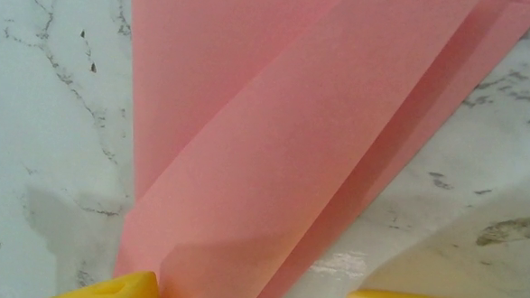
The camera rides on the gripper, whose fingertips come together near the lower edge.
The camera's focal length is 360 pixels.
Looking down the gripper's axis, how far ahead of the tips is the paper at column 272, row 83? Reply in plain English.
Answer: Roughly 0.8 cm.
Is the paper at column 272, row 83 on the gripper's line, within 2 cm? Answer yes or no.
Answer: no
